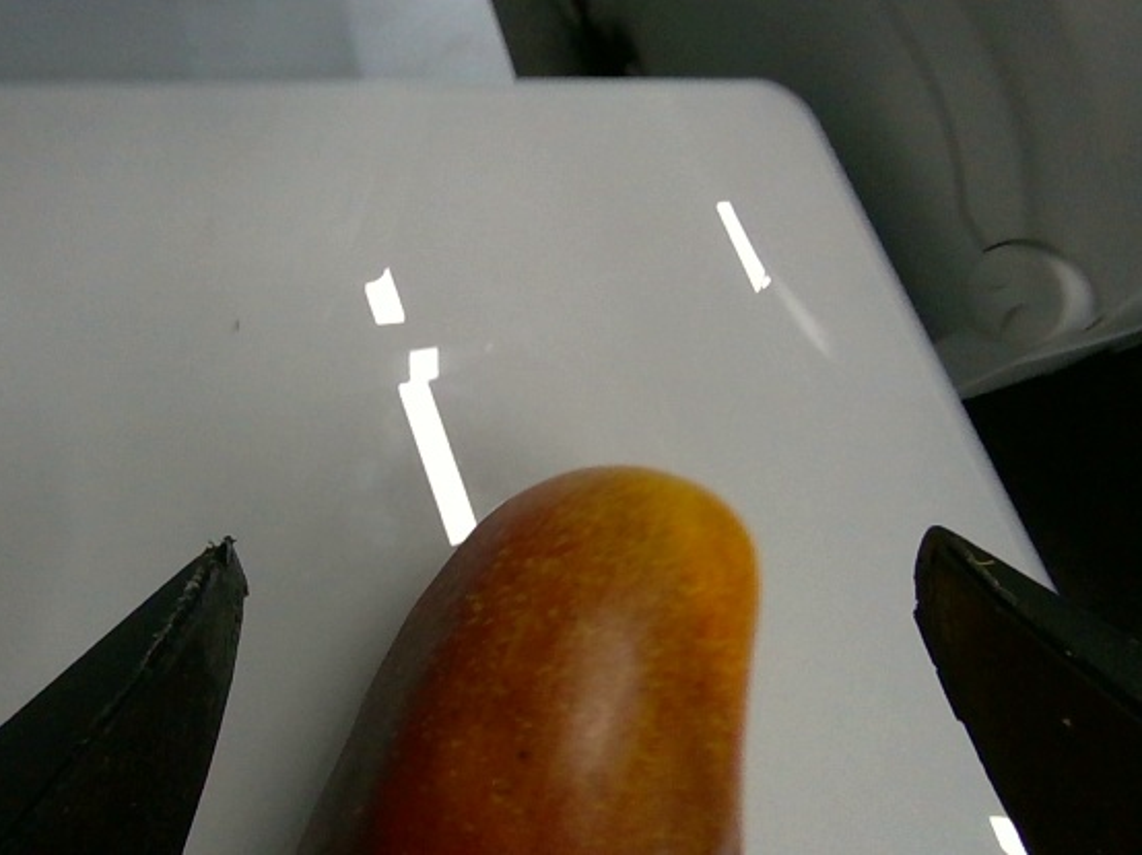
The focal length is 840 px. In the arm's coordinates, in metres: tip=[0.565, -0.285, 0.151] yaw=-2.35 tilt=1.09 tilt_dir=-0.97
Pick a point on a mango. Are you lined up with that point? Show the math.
Mango: at (553, 709)
Where the gripper would land if it went straight down: (504, 619)
Error right in the image: about 0.006 m
Error up in the image: about -0.013 m
Image right, in the arm's axes = (cos(yaw), sin(yaw)) = (cos(-2.35), sin(-2.35)) = (-0.703, -0.711)
Image up, in the arm's axes = (-sin(yaw), cos(yaw)) = (0.711, -0.703)
Move = error right * image right + error up * image up = 0.006 * (-0.703, -0.711) + (-0.013) * (0.711, -0.703) = (-0.013, 0.005) m
New position = tip + move = (0.565, -0.285) + (-0.013, 0.005) = (0.552, -0.280) m
Distance to move = sqrt((-0.013)^2 + 0.005^2) = 0.014 m
Lined up (within 0.02 m)? 0.014 < 0.02, so yes
